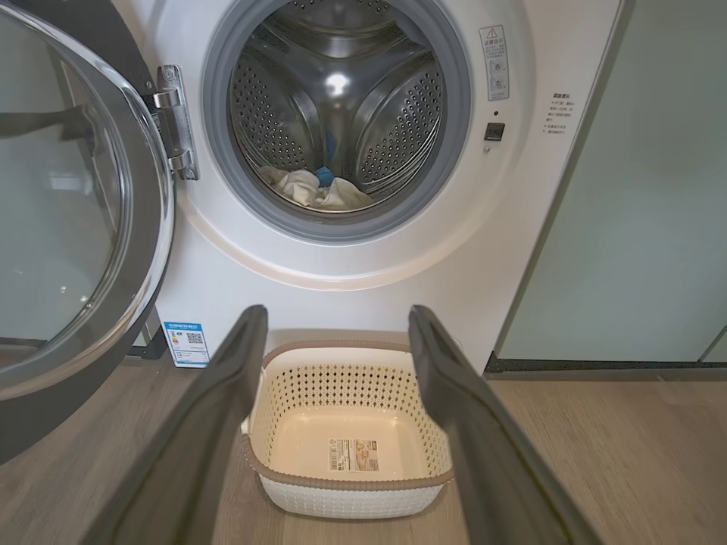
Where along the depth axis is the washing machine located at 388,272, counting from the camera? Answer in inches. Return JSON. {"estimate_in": 22.5}
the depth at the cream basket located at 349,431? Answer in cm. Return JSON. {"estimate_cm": 62.1}
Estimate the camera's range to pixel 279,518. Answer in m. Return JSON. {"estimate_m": 0.511}
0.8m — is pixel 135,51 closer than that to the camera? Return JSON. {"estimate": true}
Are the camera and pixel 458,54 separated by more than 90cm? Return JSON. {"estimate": false}
